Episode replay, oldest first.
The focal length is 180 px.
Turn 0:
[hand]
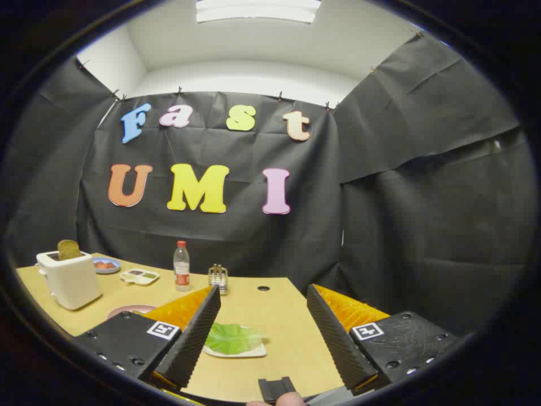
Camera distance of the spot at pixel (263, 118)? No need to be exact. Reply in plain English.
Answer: Approximately 1157 millimetres.
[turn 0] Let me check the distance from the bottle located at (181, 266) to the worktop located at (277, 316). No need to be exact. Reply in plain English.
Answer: About 395 millimetres.
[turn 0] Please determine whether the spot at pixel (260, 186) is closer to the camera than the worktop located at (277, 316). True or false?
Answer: false
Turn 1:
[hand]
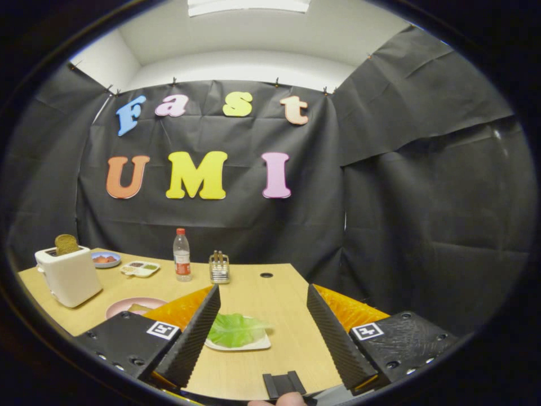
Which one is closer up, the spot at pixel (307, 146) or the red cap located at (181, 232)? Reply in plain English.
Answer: The red cap located at (181, 232) is in front.
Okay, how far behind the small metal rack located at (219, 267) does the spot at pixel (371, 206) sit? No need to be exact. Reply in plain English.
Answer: Depth difference is 214 millimetres.
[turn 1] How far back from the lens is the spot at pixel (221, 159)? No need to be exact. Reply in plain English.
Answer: It's roughly 1017 millimetres from the lens.
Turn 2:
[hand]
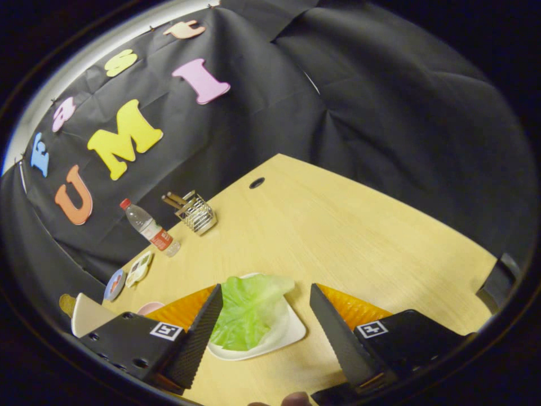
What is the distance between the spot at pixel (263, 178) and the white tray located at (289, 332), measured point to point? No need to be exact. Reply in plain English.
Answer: Best guess: 497 millimetres.
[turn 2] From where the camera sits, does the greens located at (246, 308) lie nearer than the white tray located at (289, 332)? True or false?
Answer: false
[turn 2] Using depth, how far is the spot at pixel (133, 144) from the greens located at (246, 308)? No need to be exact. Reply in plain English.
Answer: Estimated: 884 millimetres.
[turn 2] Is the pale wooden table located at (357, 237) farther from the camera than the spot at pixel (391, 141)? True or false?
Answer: false
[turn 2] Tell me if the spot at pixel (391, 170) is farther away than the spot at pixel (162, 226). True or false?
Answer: false
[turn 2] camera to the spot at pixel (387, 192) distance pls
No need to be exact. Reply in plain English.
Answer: Around 716 millimetres.
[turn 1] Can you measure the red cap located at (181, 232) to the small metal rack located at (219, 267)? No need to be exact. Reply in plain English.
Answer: It's about 202 millimetres.
